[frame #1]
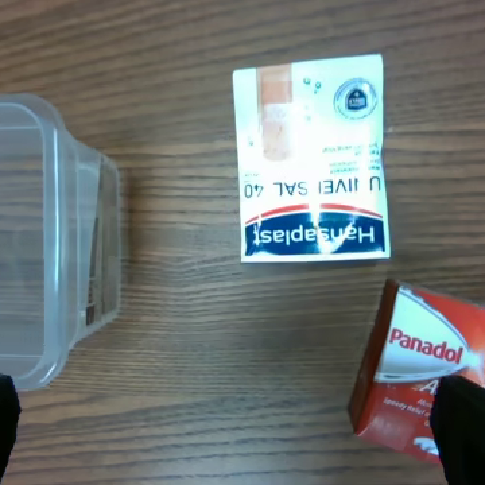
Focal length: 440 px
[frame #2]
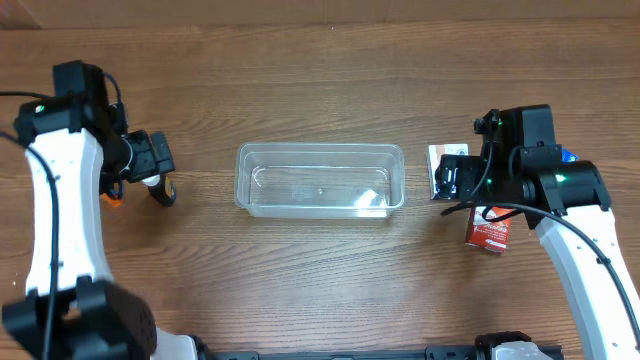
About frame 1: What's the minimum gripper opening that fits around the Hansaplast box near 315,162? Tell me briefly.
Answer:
Somewhere near 7.4 cm.
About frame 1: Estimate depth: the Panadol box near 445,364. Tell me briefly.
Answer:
22.8 cm, roughly.
